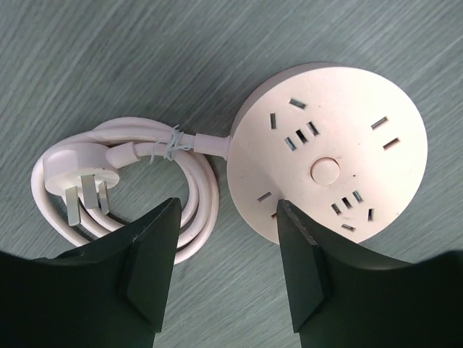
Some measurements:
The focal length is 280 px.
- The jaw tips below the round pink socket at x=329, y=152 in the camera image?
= yes
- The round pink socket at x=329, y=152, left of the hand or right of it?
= right
